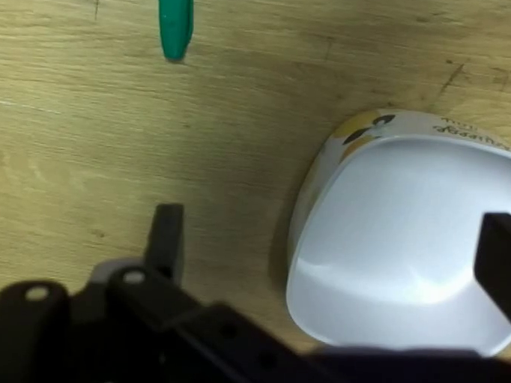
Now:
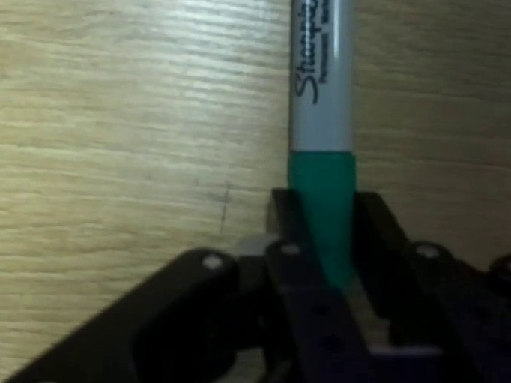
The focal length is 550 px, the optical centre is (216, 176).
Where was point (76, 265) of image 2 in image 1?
[22, 33]
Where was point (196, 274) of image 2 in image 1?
on the gripper
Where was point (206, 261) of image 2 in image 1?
on the gripper
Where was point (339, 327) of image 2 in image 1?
on the gripper
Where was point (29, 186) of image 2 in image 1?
out of view
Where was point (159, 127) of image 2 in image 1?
out of view
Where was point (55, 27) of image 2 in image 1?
out of view
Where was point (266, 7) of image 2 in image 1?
out of view
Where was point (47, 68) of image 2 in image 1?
out of view
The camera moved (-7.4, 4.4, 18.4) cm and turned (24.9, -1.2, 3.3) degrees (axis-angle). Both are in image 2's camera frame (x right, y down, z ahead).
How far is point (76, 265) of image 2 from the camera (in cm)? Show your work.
Same point in image 1: (22, 33)
Lens distortion: small
Without the rotation = (22, 33) rotated by (-24.9, 1.2, -3.3) degrees = (36, 287)
Shift in x = 36 - 76 = -40 px
Pixels from centre = 36 - 216 = -180 px
Depth = (focal length · move right - pixels from centre · move ahead) / shift = (550 · (-7.4) - (-180) · 18.4) / (-40) = (-4070 - (-3312)) / (-40) = -758 / (-40) = 18.9 cm
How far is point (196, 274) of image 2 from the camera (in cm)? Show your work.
Same point in image 1: it moves with the camera, so can't triangulate
Depth ≈ 11.7 cm
